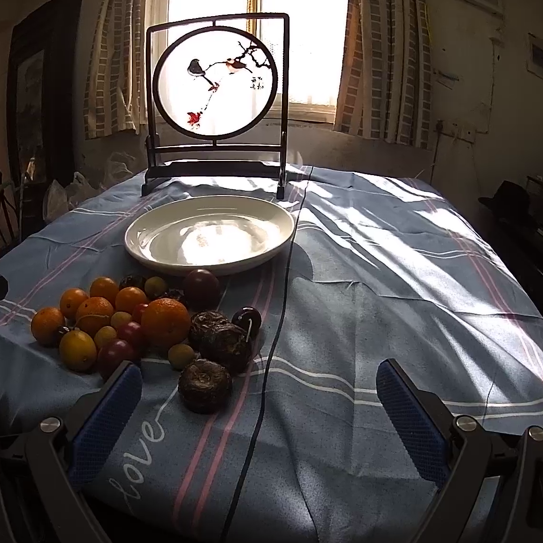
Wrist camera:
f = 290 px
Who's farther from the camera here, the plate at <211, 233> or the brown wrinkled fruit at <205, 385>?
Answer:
the plate
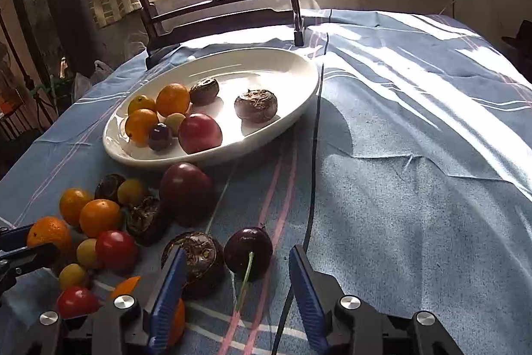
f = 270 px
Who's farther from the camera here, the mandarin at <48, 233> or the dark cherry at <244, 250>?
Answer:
the mandarin
